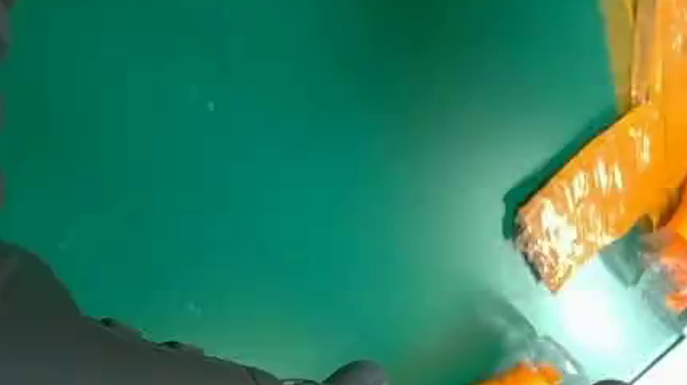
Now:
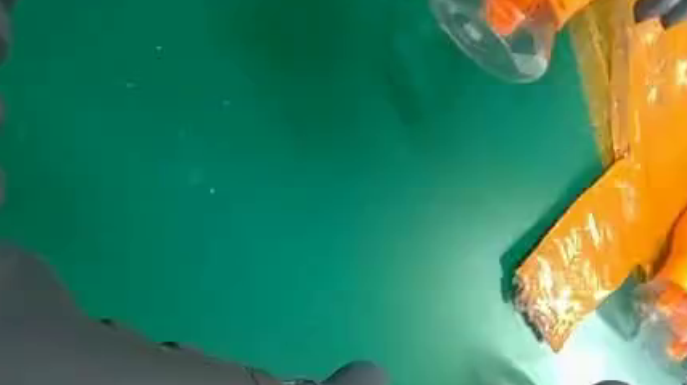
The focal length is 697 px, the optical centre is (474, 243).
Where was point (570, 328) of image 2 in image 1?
[570, 270]
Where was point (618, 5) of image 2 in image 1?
out of view
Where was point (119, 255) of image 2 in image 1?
[112, 165]
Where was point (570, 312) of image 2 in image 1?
[571, 255]
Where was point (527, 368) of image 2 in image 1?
[522, 306]
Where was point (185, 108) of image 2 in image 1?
[183, 20]
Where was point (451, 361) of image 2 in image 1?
[446, 294]
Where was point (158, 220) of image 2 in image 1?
[152, 132]
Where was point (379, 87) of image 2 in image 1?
[388, 12]
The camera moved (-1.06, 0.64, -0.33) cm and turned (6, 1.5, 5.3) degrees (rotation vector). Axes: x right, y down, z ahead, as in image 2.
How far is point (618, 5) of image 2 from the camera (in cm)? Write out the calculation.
Same point in image 1: out of view, so can't triangulate
Depth ~ 39.9 cm
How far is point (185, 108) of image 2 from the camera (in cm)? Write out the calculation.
Same point in image 1: (183, 20)
Lens distortion: small
With the camera's turn undone = (183, 20) rotated by (-6, -1.5, -5.3) degrees = (153, 124)
Parallax in x = 153 - 185 = -32 px
Pixels from centre = 153 - 474 = -321 px
Depth = (focal length * move right - pixels from centre * move ahead) / parallax = (697 * (-1.06) - (-321) * (-0.33)) / (-32) = (-738.82 - 105.93) / (-32) = -844.75 / (-32) = 26.4 cm
